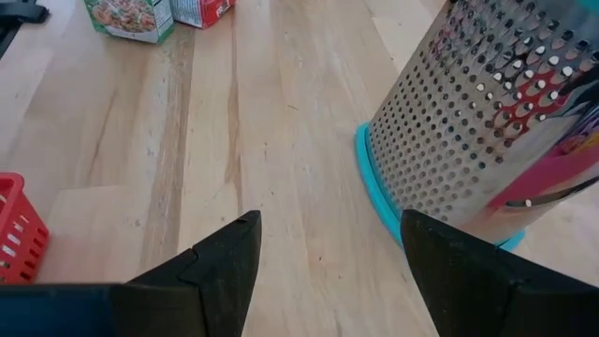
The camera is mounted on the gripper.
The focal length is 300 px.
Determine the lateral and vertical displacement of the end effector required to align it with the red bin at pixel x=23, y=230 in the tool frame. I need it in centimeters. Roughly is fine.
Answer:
Translate 18 cm left and 4 cm down.
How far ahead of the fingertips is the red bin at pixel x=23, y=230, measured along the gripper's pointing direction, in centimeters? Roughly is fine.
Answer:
About 6 cm along the axis.
